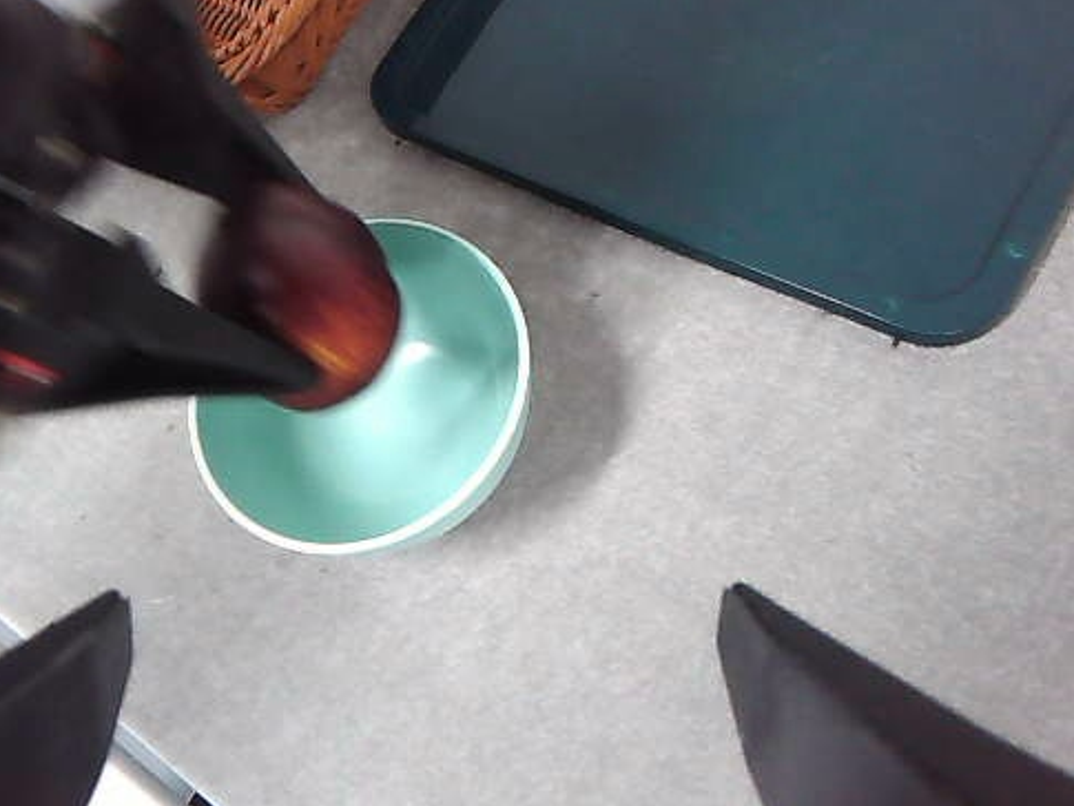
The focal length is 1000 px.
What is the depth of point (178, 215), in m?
0.456
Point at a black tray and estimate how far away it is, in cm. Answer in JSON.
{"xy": [842, 100], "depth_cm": 36.9}
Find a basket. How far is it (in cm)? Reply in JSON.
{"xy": [297, 18], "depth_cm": 39.9}
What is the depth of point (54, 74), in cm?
19.9
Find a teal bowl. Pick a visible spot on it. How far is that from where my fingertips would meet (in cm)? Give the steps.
Where the fingertips would meet: at (433, 619), depth ~ 12.3 cm
Teal bowl: at (386, 470), depth ~ 36.5 cm
Ahead = object depth - fingertip depth = 36.5 - 12.3 = 24.2 cm
Right of the fingertips ~ -1.5 cm
Down from the fingertips ~ 0.4 cm
Straight-line distance = sqrt(ahead**2 + right**2 + down**2) = sqrt(24.2**2 + (-1.5)**2 + 0.4**2) = 24.2 cm
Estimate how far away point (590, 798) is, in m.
0.310
